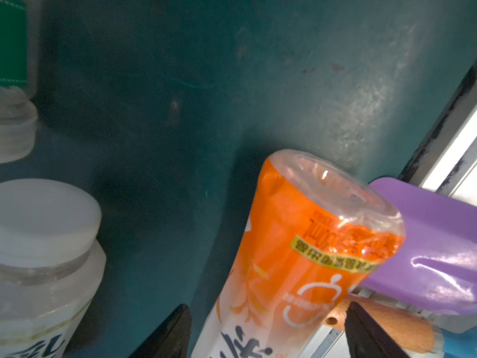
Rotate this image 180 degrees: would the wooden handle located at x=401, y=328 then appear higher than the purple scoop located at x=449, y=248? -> Yes
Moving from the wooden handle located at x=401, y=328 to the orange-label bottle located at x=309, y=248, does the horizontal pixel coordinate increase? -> No
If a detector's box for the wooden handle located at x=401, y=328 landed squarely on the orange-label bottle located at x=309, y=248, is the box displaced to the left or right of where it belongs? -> Left
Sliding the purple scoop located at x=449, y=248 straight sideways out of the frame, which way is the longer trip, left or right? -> Left
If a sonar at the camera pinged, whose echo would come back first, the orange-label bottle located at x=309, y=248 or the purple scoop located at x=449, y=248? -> The orange-label bottle
